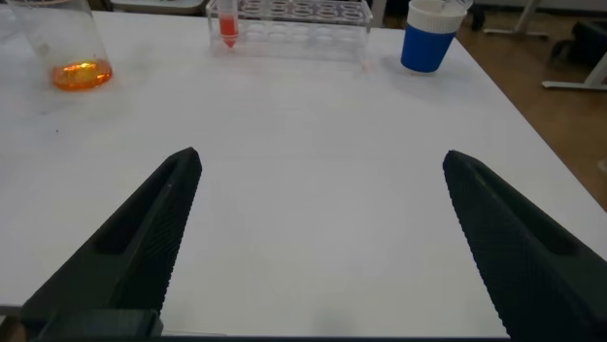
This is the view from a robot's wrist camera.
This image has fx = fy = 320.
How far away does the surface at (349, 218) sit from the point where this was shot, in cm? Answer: 28 cm
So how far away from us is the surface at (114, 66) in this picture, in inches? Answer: 18 in
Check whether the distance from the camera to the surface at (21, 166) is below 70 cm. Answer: Yes
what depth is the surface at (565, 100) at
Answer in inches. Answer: 78 in
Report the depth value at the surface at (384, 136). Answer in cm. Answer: 37 cm
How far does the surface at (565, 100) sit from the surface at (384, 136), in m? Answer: 2.25 m
